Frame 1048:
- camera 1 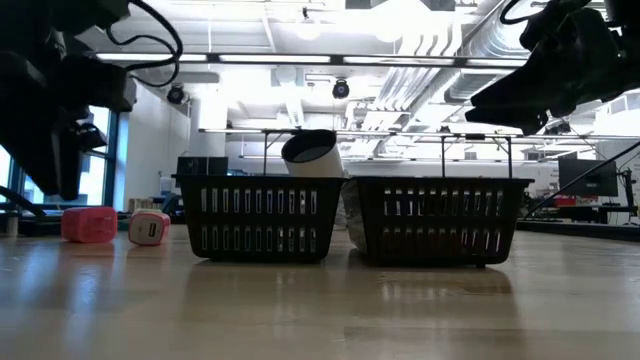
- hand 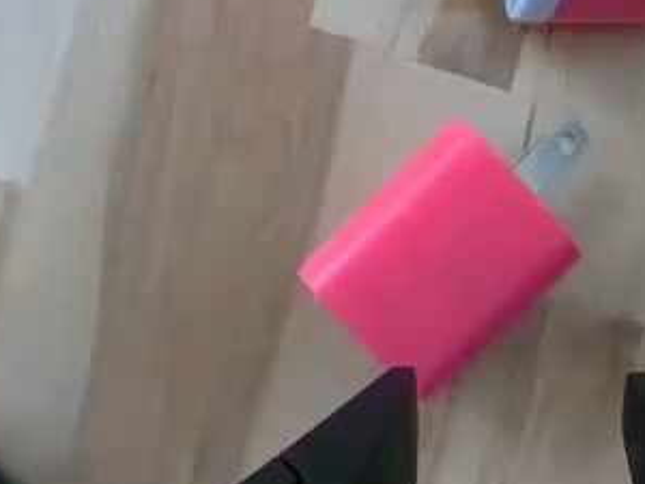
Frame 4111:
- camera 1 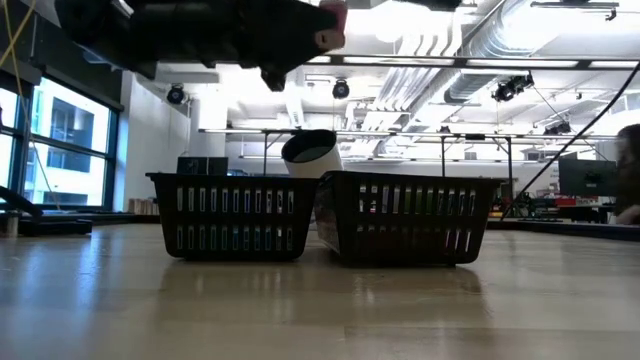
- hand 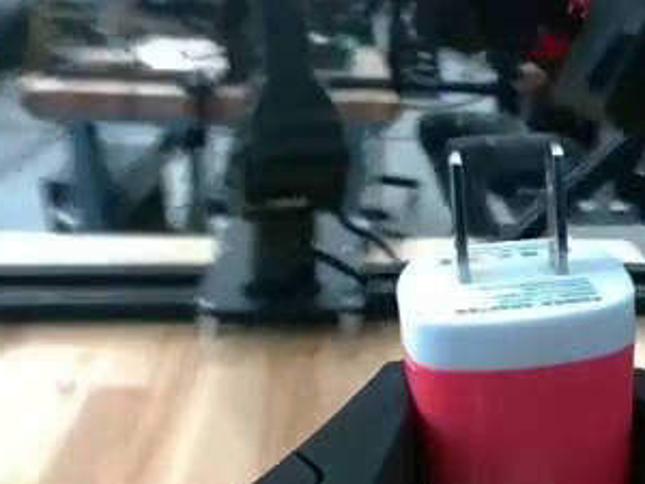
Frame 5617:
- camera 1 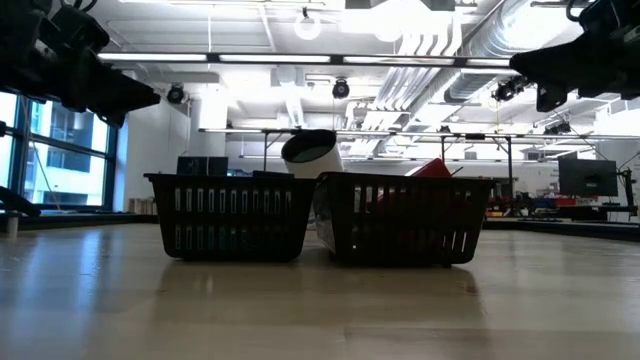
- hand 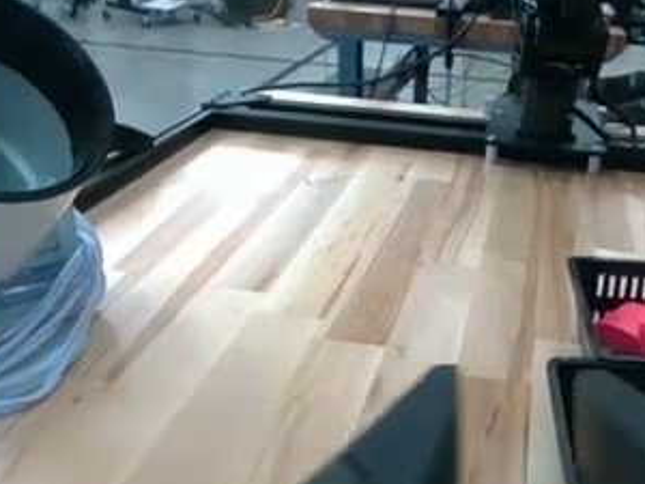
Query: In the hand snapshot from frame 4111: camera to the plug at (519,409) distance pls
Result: 0.083 metres.
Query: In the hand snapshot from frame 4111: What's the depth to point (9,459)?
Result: 0.435 metres.
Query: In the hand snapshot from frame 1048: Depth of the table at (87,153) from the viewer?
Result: 0.161 metres.
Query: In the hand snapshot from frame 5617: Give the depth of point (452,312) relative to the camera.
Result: 0.459 metres.
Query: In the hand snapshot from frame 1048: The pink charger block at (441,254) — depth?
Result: 0.122 metres.
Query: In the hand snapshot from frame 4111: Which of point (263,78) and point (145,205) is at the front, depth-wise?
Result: Point (263,78).
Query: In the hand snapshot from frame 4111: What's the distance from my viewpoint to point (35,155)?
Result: 3.958 metres.
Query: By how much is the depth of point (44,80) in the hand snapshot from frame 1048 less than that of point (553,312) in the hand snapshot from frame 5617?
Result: 0.292 metres.
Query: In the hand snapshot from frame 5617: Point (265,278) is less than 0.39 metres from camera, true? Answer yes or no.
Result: No.
